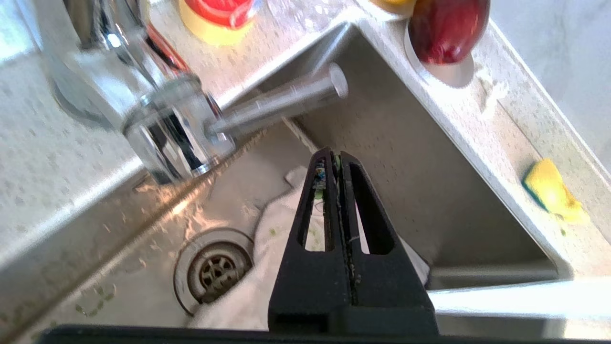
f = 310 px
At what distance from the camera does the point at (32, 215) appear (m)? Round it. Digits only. 0.21
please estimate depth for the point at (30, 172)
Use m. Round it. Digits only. 0.22
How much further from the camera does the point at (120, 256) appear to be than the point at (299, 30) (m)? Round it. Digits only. 0.07
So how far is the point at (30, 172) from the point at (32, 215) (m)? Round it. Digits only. 0.03
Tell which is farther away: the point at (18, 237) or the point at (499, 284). point at (499, 284)
